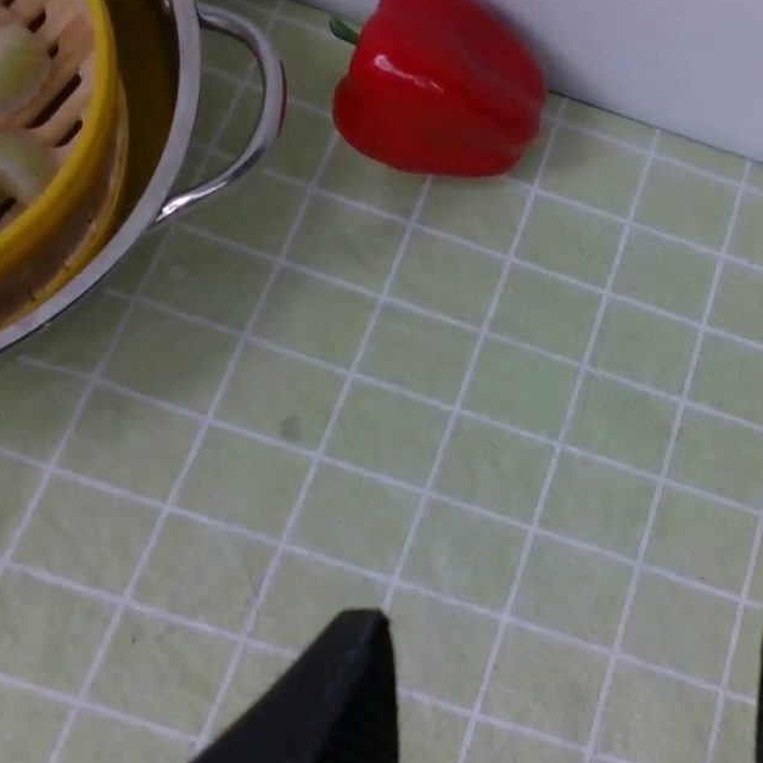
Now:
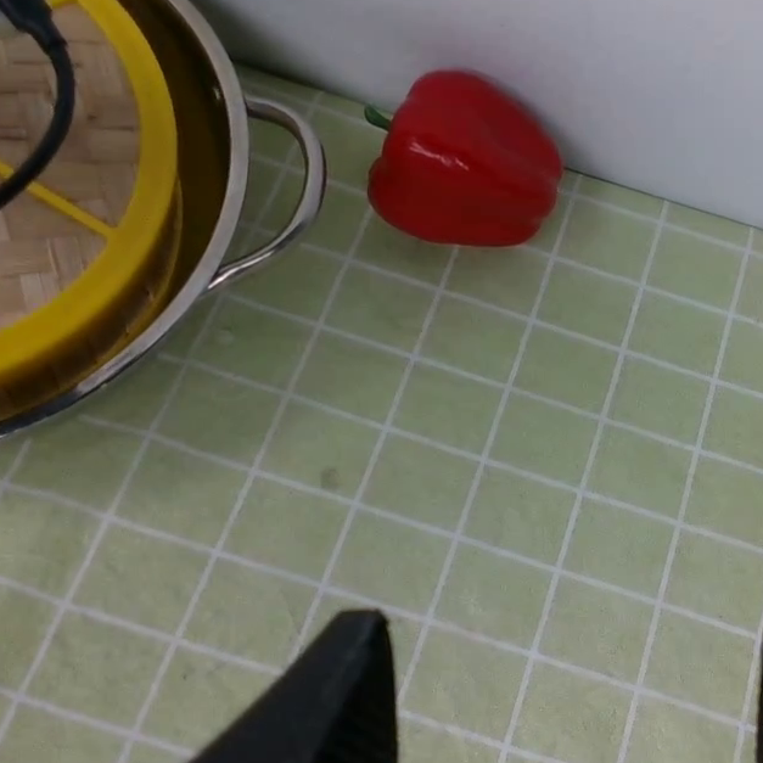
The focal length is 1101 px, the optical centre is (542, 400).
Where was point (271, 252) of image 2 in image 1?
[227, 181]
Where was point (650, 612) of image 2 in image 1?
[629, 574]
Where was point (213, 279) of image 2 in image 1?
[163, 208]
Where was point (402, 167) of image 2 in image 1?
[370, 88]
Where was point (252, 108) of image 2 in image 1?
[205, 19]
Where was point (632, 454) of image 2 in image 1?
[614, 405]
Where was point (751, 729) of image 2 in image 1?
[735, 701]
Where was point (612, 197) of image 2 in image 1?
[600, 124]
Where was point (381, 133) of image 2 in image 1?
[348, 48]
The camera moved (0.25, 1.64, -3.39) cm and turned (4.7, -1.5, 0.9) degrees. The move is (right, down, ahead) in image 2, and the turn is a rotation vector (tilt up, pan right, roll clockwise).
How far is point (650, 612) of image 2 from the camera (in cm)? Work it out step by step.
Same point in image 1: (629, 574)
Lens distortion: small
With the camera's turn undone = (629, 574) rotated by (-4.7, 1.5, -0.9) degrees = (663, 667)
Parallax in y = 667 − 612 = 55 px
Pixels from centre = 667 − 400 = 267 px
Depth = (focal length × move down − pixels from centre × move ahead) ÷ parallax = (1101 × 1.64 − 267 × (-3.39)) ÷ 55 = (1805.64 − (-905.13)) ÷ 55 = 2710.77 ÷ 55 = 49.3 cm
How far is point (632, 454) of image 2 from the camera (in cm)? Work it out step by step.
Same point in image 1: (614, 405)
Lens distortion: small
With the camera's turn undone = (614, 405) rotated by (-4.7, 1.5, -0.9) degrees = (644, 494)
Parallax in y = 494 − 454 = 40 px
Pixels from centre = 494 − 400 = 94 px
Depth = (focal length × move down − pixels from centre × move ahead) ÷ parallax = (1101 × 1.64 − 94 × (-3.39)) ÷ 40 = (1805.64 − (-318.66)) ÷ 40 = 2124.3 ÷ 40 = 53.1 cm
